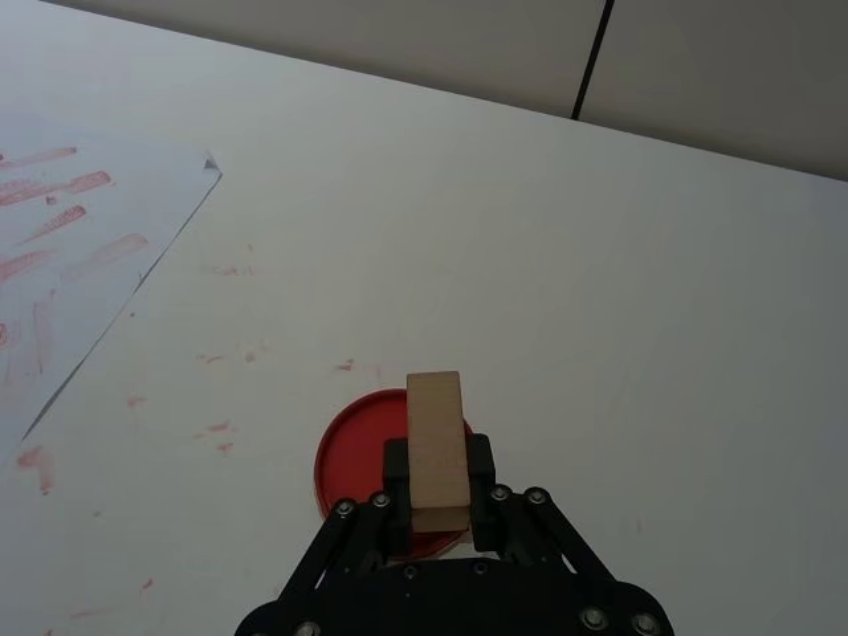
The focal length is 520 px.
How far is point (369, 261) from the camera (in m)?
0.266
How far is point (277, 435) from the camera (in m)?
0.218
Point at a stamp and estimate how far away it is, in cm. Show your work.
Position in the image: (436, 457)
Endpoints: (434, 373), (441, 530)
Apparent size = sqrt((441 - 434)^2 + (530 - 373)^2) = 157 px
Physical size: about 4.9 cm
Distance from the camera = focal length * physical size / apparent size = 520 * 4.9 / 157 = 16.2 cm
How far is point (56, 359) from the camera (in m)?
0.237
